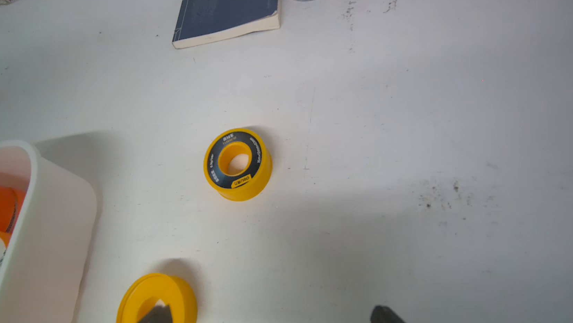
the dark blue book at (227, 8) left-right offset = left 4.7 centimeters
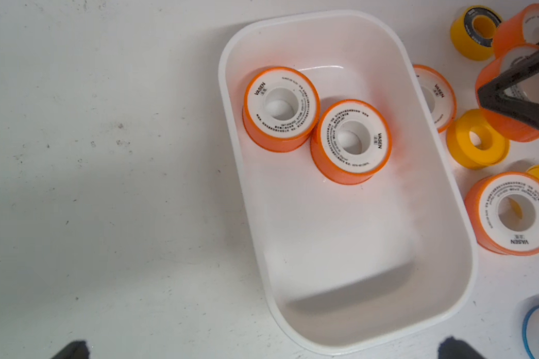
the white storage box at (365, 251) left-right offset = right 8.0 centimeters
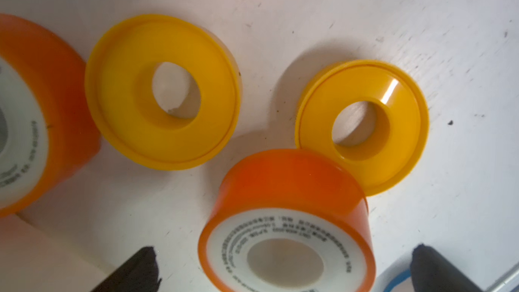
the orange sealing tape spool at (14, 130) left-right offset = left 10.1 centimeters
